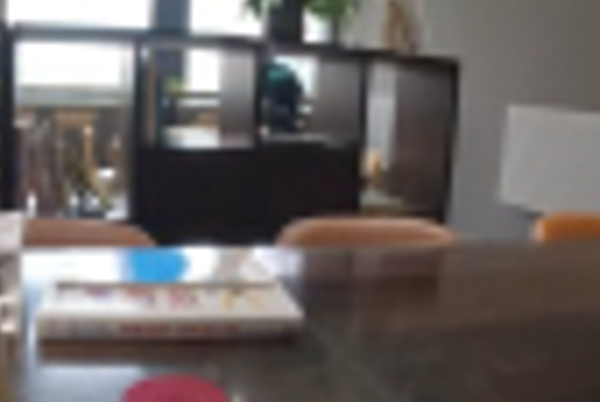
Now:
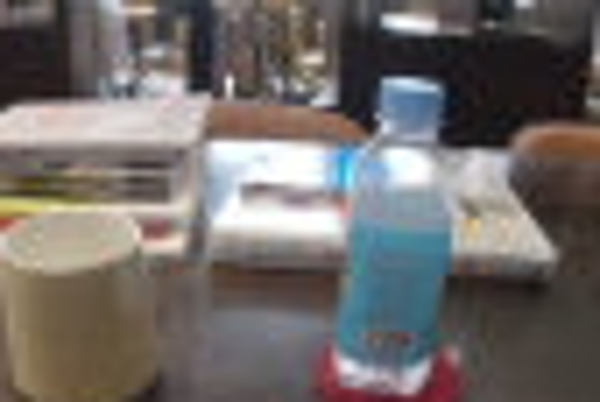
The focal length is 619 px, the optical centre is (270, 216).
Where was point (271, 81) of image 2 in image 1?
[68, 198]
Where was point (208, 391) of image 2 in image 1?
out of view
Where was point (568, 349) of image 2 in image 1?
[311, 376]
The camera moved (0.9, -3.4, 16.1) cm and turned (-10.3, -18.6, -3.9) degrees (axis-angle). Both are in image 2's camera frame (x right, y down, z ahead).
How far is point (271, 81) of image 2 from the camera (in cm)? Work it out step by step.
Same point in image 1: (68, 198)
Lens distortion: too large to triangulate
Depth by eye ≈ 171.0 cm
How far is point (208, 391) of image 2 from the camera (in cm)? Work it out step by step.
Same point in image 1: out of view, so can't triangulate
Depth by eye ≈ 34.2 cm
